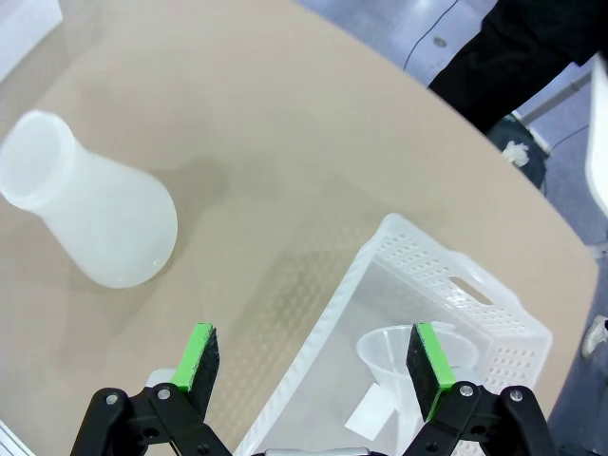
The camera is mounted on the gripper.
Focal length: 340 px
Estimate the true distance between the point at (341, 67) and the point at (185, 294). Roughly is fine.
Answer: 0.29 m
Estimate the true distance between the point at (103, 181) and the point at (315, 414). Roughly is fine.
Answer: 0.26 m
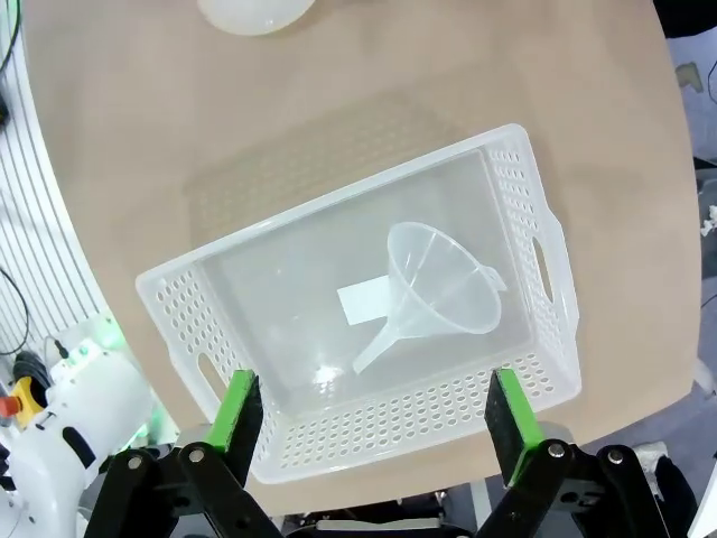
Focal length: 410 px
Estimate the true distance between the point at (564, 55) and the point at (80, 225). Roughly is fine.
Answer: 0.47 m
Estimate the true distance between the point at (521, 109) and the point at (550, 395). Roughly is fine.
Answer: 0.23 m
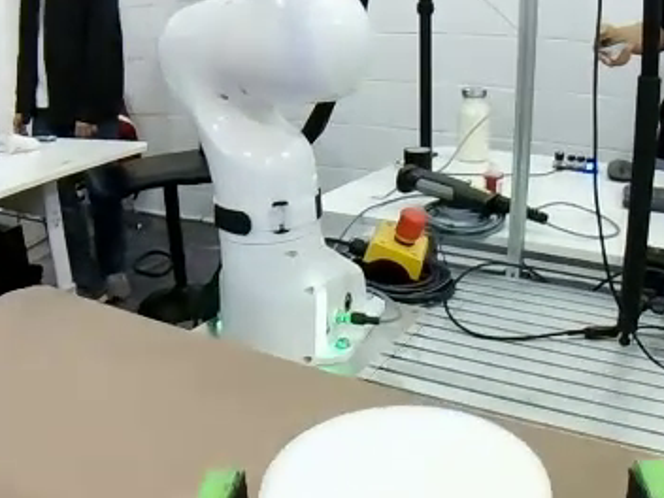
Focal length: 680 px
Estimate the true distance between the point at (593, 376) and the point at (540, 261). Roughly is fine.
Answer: 0.29 m
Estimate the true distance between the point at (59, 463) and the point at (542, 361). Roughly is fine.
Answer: 0.54 m
